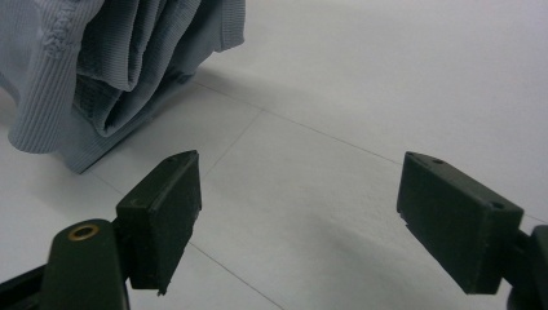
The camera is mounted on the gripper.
The distance from the camera to the knit at (x=118, y=71) is 137mm.
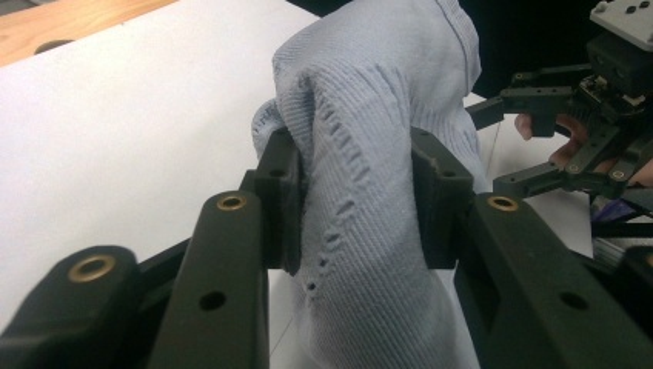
The distance from the camera to the ribbed cloth at (x=370, y=177) is 87mm.
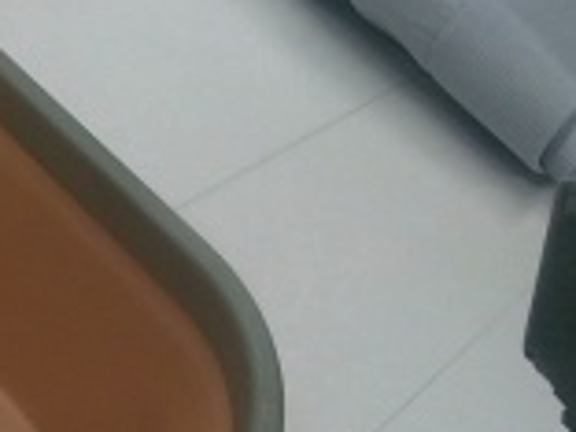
The distance from the camera to the tray at (x=238, y=345) is 117mm.
